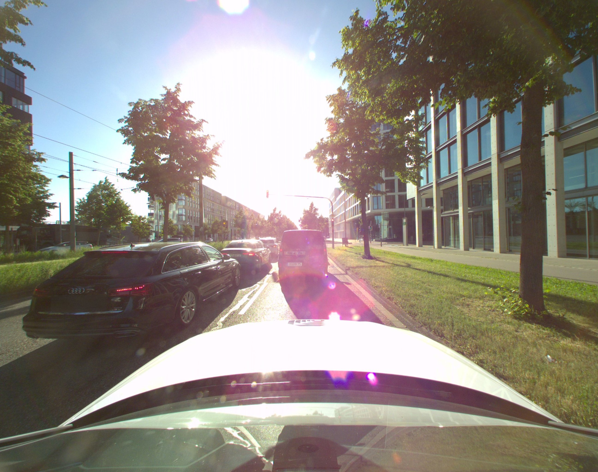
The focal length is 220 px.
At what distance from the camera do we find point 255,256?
9.34m

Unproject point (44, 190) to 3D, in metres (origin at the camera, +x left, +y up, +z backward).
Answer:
(29.76, 5.01, -25.78)

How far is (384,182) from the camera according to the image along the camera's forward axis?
13510 mm

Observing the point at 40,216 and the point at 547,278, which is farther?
the point at 40,216

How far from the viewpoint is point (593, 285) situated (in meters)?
6.42

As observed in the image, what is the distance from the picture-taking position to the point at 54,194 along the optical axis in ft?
89.3

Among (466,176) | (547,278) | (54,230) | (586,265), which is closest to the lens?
(547,278)

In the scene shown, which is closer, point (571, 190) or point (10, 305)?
point (10, 305)

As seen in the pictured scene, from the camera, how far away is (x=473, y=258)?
14.4 meters

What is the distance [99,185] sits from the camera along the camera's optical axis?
1338 inches

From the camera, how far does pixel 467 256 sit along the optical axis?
1554 cm

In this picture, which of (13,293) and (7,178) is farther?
(7,178)

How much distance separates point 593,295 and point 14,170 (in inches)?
1075

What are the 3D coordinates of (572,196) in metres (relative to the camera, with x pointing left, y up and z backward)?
(-16.36, 2.29, -13.60)

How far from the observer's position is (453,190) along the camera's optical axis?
89.0 ft

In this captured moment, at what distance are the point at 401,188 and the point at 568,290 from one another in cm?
4602

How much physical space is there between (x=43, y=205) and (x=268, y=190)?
79.5 ft

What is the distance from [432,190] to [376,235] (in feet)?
90.2

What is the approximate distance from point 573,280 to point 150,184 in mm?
17772

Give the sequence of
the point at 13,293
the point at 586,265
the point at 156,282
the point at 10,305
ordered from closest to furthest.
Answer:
the point at 156,282
the point at 10,305
the point at 13,293
the point at 586,265

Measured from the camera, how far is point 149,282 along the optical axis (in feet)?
10.4

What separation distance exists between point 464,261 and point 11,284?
18585 millimetres

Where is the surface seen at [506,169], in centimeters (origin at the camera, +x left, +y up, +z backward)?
(-1678, 531, -1849)
